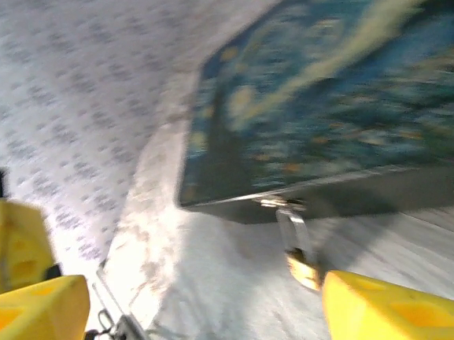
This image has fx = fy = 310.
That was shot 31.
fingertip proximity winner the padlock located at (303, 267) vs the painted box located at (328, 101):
the painted box
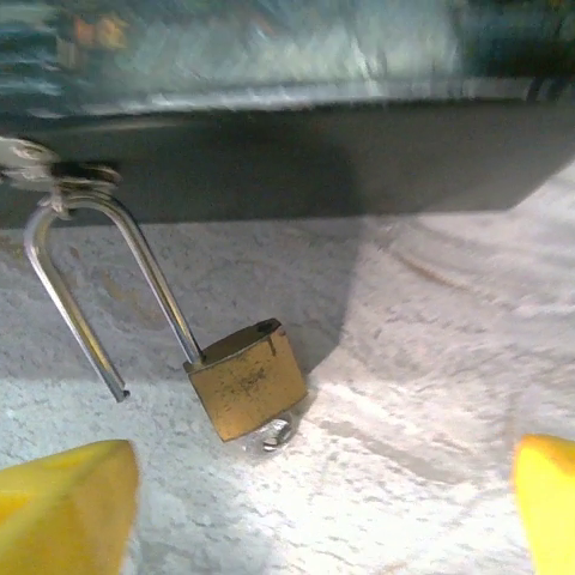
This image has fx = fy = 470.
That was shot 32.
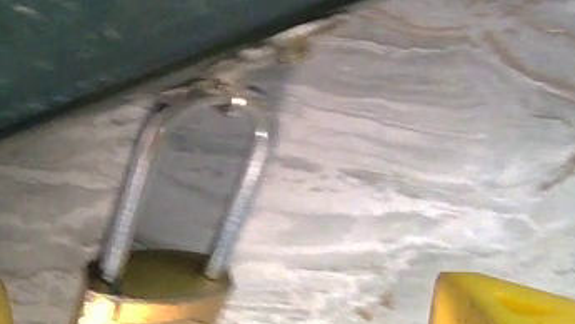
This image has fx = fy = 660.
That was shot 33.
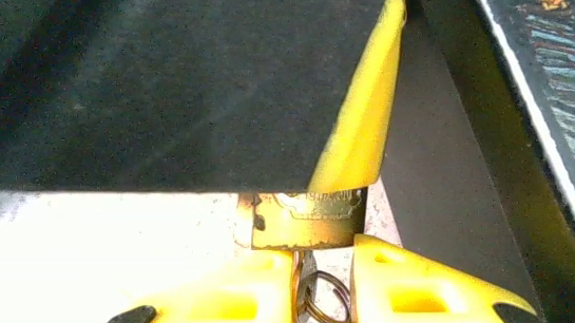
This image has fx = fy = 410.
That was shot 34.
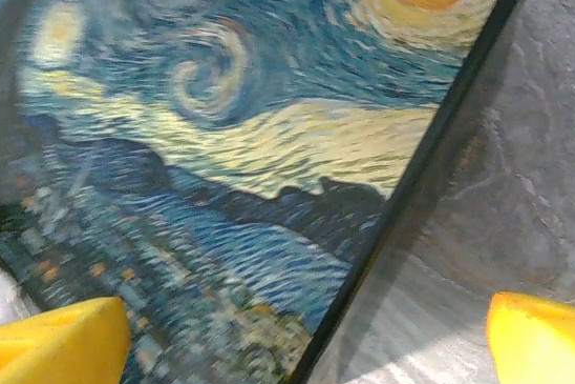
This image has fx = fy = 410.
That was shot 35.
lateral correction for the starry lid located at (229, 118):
left
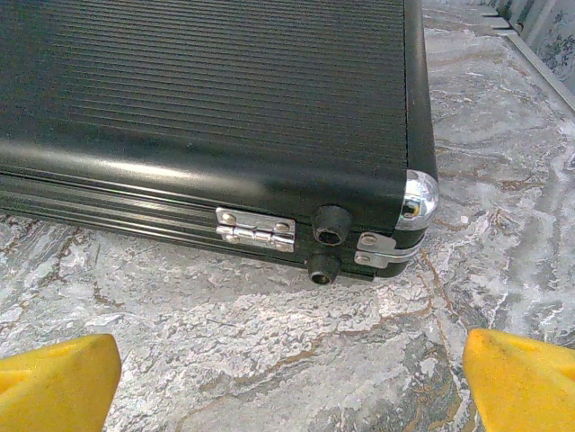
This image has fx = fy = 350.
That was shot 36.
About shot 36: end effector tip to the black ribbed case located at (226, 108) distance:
0.10 m
